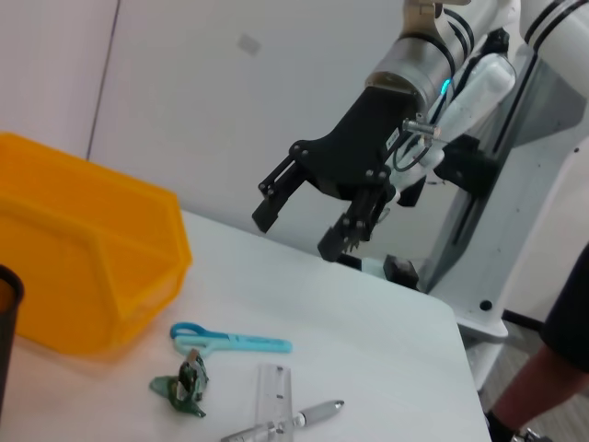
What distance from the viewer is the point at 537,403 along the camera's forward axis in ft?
4.898

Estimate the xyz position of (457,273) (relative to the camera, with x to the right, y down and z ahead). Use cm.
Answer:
(62.9, 18.5, 209.3)

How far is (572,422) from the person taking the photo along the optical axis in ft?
6.867

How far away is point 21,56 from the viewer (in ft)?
2.077

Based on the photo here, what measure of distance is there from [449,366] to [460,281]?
1528mm

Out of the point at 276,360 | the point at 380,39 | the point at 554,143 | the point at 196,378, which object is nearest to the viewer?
the point at 196,378

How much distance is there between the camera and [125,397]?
1.418 ft

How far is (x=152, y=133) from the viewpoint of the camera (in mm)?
852

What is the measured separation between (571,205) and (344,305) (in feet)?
7.726

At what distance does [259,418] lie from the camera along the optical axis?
44.9 centimetres

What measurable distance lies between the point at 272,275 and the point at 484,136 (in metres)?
1.611

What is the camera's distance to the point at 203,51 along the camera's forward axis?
808 mm

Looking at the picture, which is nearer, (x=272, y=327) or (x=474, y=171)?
(x=272, y=327)

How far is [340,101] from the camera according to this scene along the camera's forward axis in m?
0.804

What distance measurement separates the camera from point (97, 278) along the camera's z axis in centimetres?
41.7

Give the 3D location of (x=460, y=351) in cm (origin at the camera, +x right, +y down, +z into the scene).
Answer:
(21.0, 15.6, 68.9)

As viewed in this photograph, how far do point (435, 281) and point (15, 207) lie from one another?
1.923m

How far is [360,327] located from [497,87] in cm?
140.0

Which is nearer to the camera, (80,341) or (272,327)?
(80,341)

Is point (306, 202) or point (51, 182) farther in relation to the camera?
point (306, 202)

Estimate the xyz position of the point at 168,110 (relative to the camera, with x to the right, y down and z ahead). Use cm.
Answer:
(-17.8, -16.8, 83.9)

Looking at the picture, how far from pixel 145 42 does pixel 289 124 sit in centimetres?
23.7

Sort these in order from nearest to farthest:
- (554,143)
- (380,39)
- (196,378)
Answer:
(196,378), (380,39), (554,143)
